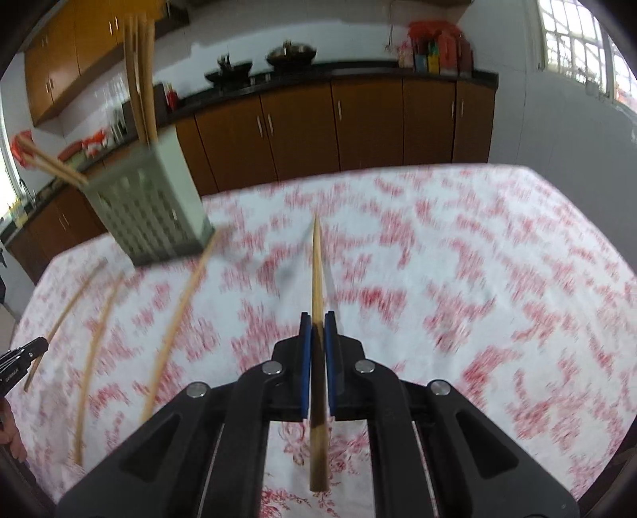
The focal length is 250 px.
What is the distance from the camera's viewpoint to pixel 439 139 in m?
1.281

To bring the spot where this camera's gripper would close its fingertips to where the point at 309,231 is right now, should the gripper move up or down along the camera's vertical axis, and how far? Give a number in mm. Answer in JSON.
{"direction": "up", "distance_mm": 68}

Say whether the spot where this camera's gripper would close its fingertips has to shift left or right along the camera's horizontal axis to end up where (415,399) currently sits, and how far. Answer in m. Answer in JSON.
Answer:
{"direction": "right", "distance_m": 0.029}

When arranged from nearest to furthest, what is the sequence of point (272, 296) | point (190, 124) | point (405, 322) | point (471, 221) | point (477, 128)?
point (405, 322), point (272, 296), point (471, 221), point (190, 124), point (477, 128)

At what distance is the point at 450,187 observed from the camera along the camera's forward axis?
31.6 cm

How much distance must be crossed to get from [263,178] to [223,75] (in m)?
0.700

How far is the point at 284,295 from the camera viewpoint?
21.1 cm

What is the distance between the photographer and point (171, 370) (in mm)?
163

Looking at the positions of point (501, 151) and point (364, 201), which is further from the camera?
point (501, 151)

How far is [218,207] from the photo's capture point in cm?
34.3

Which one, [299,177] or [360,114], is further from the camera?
[299,177]

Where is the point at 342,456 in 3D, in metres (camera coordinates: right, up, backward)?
(0.015, -0.118, -0.112)

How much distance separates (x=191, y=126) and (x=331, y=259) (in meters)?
1.318

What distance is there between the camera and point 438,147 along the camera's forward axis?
132.3cm

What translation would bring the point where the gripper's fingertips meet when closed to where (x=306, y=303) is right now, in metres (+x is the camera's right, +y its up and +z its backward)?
(-0.010, 0.001, -0.073)

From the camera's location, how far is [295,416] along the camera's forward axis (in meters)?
0.060

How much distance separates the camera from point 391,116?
1.183 m

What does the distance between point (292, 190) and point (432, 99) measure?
4.404 ft

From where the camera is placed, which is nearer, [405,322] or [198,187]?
[405,322]

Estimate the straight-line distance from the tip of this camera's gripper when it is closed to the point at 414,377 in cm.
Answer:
7.9

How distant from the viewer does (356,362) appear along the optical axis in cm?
7.6

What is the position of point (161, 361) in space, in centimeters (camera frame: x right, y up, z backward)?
(-13.6, -8.8, -16.9)

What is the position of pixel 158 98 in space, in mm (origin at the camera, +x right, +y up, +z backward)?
(-1199, 1219, -1241)

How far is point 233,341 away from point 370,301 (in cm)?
11.6

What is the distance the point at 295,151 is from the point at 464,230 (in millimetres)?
1224

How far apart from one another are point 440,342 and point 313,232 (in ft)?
0.556

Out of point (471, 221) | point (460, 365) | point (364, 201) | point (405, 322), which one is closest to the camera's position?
point (460, 365)
